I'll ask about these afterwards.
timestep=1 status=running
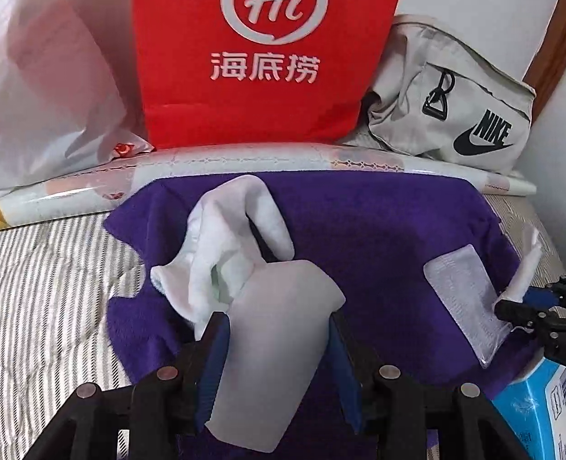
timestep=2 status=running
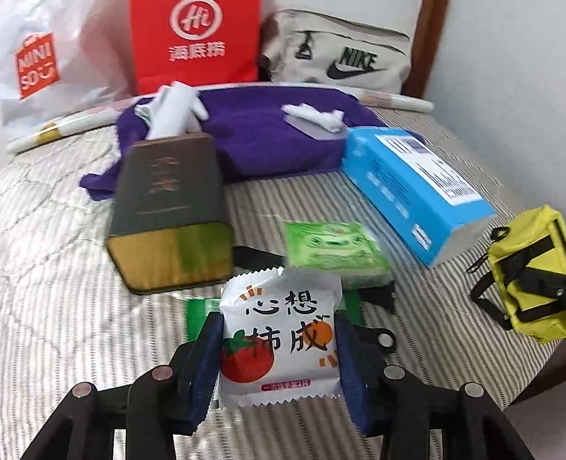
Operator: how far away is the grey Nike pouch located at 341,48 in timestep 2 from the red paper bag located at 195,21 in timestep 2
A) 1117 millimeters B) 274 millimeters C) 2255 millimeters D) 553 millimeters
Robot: B
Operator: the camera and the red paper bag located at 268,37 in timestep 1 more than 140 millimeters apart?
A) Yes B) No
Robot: A
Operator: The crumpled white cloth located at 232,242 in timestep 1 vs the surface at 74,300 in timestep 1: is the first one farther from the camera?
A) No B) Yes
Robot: A
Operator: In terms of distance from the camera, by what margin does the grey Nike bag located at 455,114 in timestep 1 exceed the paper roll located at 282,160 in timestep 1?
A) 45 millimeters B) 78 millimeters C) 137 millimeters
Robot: A
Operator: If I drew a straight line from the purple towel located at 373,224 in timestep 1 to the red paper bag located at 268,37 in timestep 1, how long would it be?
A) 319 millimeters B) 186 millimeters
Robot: B
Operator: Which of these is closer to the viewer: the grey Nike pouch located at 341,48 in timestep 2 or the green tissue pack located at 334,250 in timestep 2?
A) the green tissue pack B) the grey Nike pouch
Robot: A
